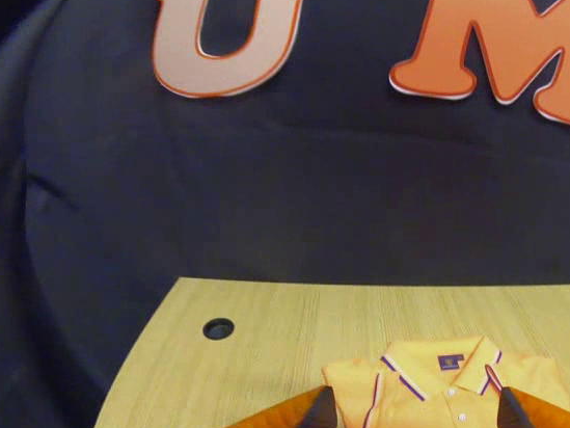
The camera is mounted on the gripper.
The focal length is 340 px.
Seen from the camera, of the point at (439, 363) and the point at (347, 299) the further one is the point at (347, 299).
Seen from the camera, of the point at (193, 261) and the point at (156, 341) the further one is the point at (193, 261).
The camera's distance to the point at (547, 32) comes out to 0.281 metres.
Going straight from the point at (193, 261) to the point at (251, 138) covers 0.290 metres.
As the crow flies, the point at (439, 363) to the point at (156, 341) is 0.461 metres.
